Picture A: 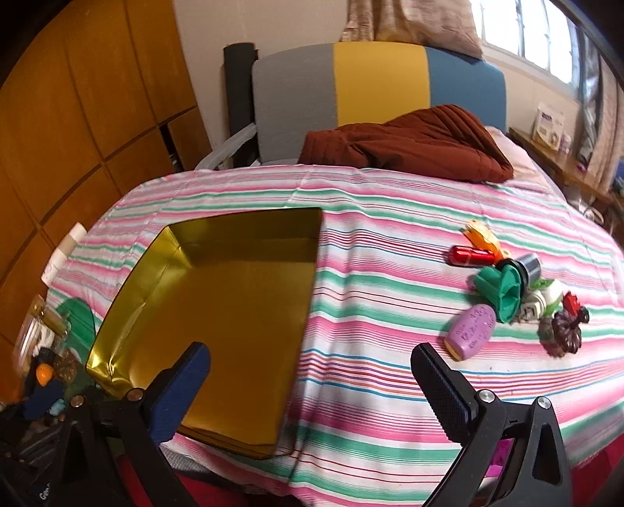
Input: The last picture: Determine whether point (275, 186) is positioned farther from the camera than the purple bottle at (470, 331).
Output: yes
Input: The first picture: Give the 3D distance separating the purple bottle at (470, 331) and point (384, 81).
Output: about 95.6 centimetres
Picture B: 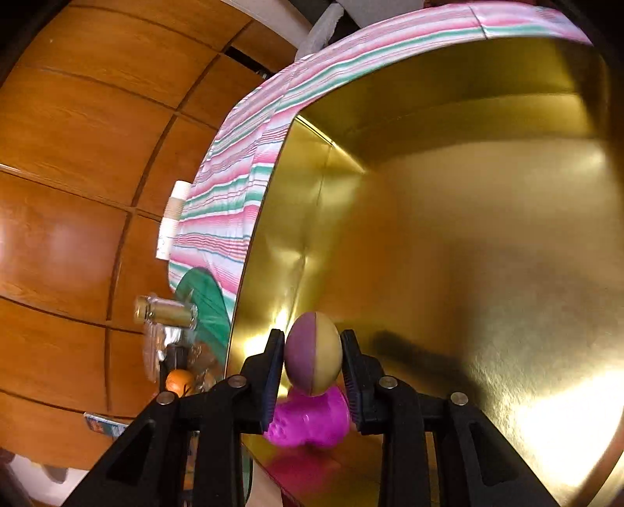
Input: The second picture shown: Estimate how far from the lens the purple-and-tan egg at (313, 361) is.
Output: about 9.2 centimetres
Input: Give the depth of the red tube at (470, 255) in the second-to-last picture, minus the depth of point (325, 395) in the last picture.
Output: 12.7 centimetres
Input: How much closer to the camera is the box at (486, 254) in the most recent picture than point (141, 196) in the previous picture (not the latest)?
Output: 51.4 centimetres
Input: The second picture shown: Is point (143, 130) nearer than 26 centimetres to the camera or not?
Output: no
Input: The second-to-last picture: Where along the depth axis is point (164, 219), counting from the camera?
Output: about 47.0 centimetres
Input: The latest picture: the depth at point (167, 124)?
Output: about 61.0 centimetres
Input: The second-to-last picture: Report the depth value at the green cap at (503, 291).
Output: about 20.0 centimetres
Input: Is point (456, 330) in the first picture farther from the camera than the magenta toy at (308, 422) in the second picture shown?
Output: yes
